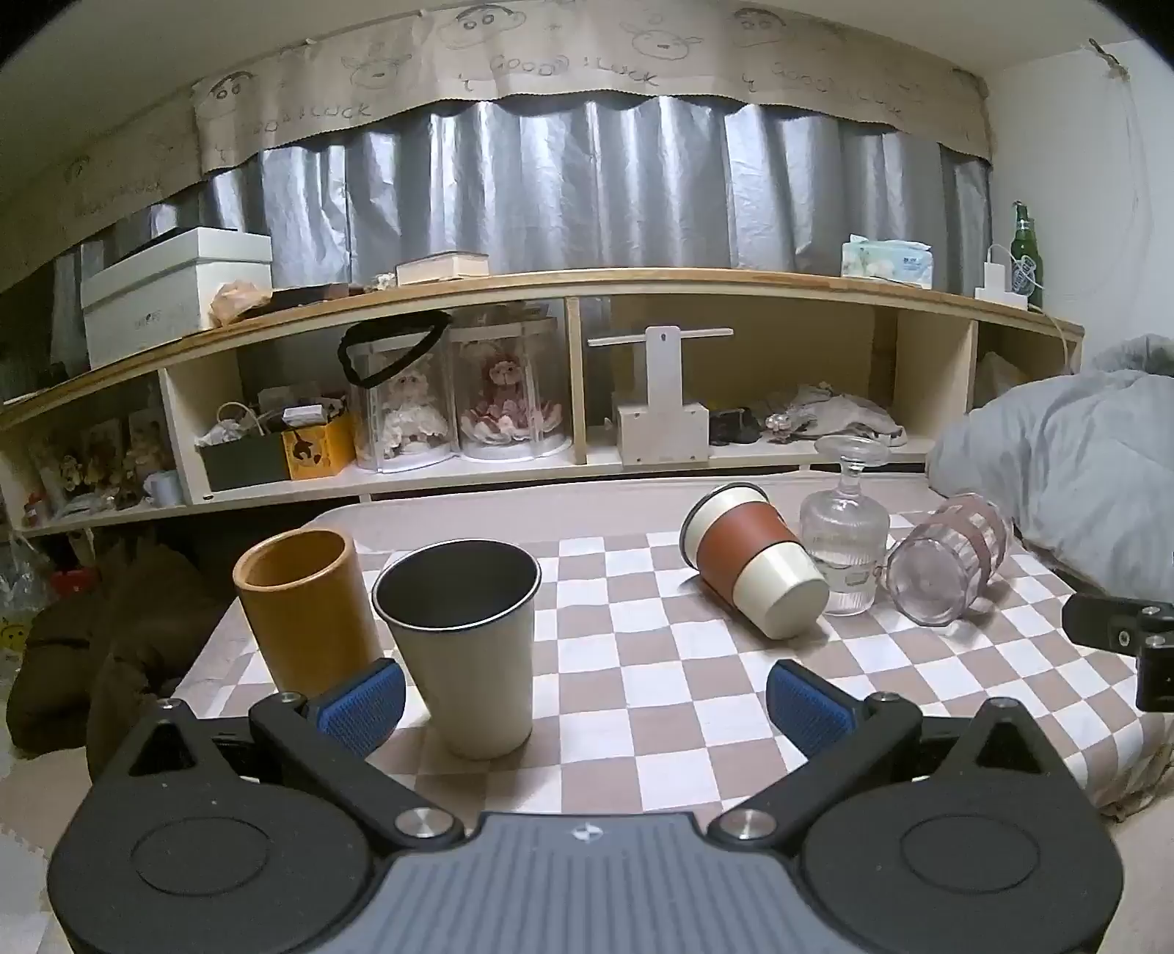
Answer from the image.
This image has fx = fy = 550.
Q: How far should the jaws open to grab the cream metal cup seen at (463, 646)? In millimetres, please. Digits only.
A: 66
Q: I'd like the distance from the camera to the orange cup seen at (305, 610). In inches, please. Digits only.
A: 9.4
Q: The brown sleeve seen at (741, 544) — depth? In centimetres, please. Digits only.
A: 37.1
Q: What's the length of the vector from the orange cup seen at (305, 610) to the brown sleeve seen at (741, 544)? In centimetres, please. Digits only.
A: 27.8
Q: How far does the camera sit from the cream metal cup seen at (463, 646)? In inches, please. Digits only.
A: 9.3
